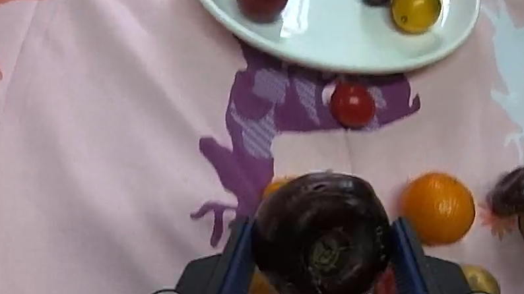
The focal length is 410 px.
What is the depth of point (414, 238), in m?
0.104
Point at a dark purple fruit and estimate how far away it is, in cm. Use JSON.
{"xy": [323, 229], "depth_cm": 10.9}
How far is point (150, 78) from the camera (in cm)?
26.2
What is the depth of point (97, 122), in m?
0.240
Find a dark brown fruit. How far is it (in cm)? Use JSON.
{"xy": [521, 187], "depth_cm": 24.1}
